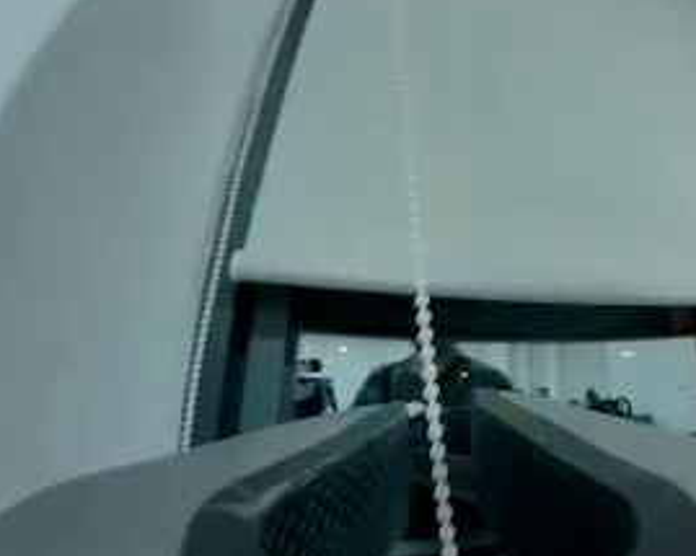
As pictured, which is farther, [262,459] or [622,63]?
[622,63]

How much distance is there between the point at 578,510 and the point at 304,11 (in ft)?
1.51

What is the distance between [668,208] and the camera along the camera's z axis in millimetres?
355

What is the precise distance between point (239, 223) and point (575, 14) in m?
0.56

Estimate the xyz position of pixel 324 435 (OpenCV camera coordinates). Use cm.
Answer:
(-0.6, 3.6, 8.9)

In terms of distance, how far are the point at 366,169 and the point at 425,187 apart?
0.05 meters

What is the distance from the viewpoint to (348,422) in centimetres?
9.6

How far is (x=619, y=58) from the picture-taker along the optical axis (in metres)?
0.42

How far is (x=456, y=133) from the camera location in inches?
13.32

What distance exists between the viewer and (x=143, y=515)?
0.06 m

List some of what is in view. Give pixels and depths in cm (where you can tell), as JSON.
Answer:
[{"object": "white fabric roller blind", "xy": [637, 128], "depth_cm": 38.3}, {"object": "white beaded plastic cord", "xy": [423, 334]}]

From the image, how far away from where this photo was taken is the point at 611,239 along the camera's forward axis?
33.1 centimetres

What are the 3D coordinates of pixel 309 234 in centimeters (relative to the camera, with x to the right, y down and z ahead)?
(-3.0, -3.3, 29.6)

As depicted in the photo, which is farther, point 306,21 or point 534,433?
point 306,21

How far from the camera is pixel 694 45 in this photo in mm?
487

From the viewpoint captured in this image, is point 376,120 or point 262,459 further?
point 376,120

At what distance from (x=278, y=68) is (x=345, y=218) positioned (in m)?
0.17

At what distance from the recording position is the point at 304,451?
0.266 ft
